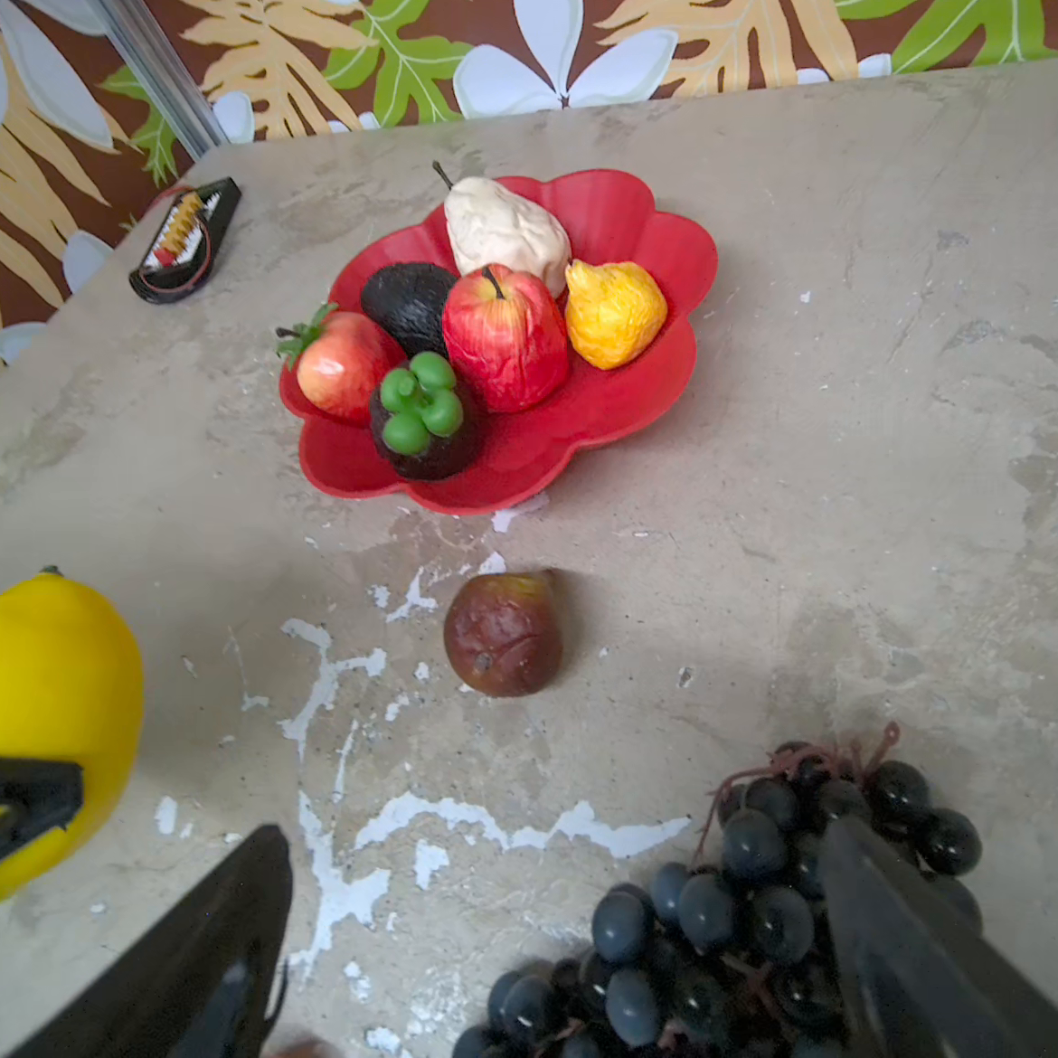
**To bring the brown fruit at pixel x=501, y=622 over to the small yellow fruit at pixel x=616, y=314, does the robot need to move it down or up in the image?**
up

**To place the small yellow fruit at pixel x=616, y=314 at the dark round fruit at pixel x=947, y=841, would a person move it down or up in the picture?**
down

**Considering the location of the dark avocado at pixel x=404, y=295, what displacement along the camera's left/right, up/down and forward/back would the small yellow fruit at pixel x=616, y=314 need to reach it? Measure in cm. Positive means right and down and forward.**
(-12.2, -2.3, +4.0)

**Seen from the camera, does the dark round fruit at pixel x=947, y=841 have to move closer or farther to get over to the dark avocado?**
farther

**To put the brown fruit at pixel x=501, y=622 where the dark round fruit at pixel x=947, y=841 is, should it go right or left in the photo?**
right

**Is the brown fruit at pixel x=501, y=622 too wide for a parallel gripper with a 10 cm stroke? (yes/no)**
no

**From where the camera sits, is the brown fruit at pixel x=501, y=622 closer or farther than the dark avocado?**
closer

